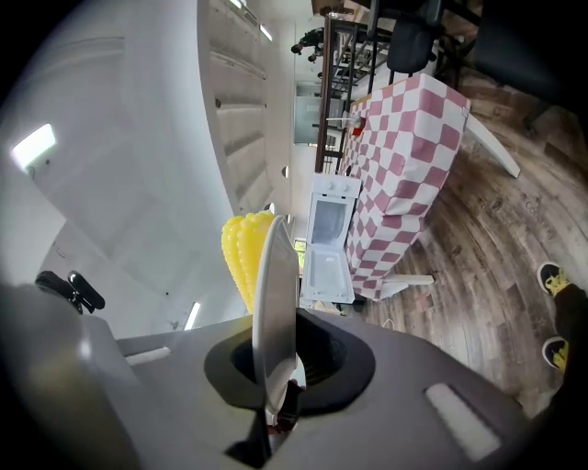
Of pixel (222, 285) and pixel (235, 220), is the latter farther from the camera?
No
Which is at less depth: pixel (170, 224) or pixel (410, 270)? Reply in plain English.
Closer: pixel (410, 270)
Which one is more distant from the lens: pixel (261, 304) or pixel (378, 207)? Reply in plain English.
Pixel (378, 207) is the more distant one.
